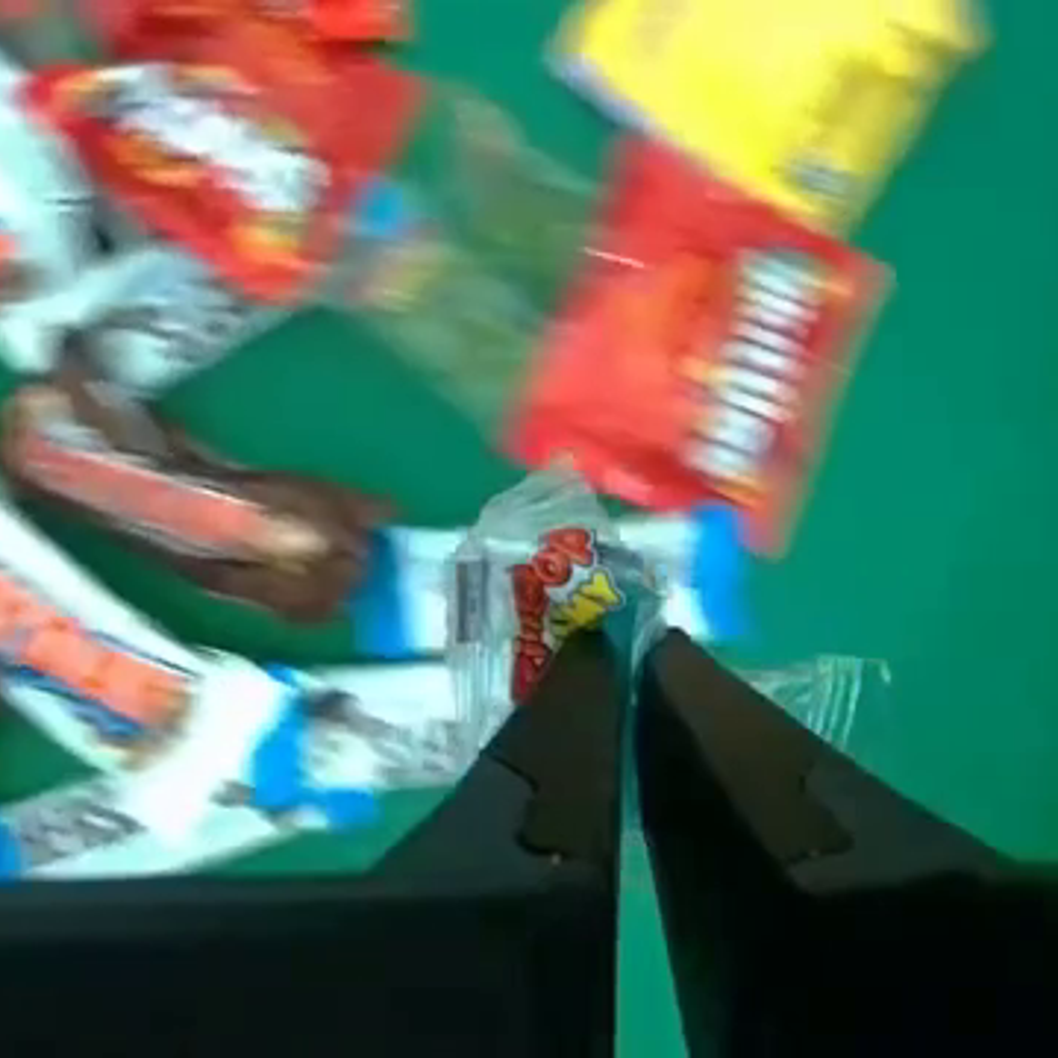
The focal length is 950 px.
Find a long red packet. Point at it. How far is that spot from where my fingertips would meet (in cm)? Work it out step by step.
Where the fingertips would meet: pixel (615, 687), depth ≈ 10.9 cm
Long red packet: pixel (718, 307), depth ≈ 23.1 cm
Forward = object depth - fingertip depth = 23.1 - 10.9 = 12.2 cm
Right of the fingertips ≈ 3.7 cm
Down from the fingertips ≈ -7.1 cm
Total distance = sqrt(forward^2 + right^2 + down^2) = sqrt(12.2^2 + 3.7^2 + (-7.1)^2) = 14.6 cm
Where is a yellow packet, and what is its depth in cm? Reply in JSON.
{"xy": [783, 86], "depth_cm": 23.3}
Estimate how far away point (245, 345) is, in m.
0.23
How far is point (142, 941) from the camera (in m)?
0.04
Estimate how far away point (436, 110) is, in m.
0.23
